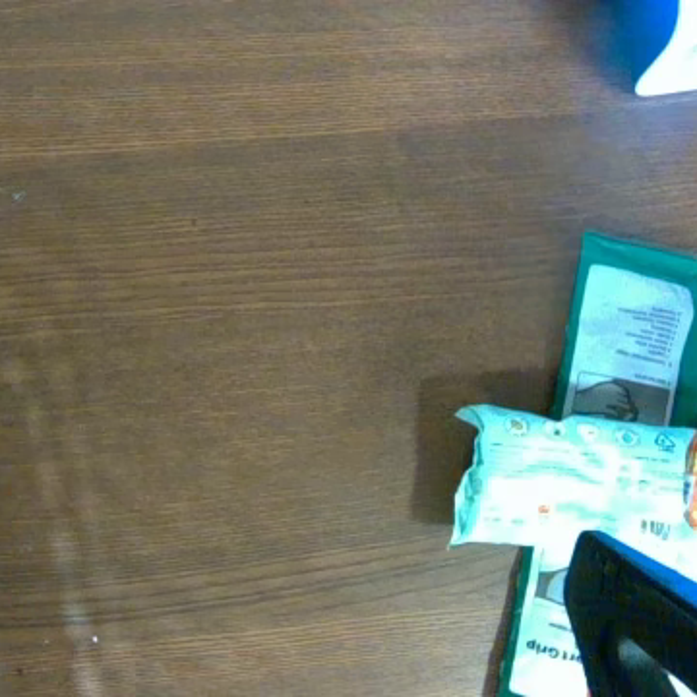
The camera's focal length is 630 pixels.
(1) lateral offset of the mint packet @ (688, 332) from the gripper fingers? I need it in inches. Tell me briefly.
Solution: For the mint packet @ (688, 332): 9.6 inches to the right.
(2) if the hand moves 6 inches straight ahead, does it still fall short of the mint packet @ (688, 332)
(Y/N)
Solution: Y.
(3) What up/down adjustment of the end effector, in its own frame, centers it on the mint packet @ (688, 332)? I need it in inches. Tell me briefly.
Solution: Go 3.0 inches down.
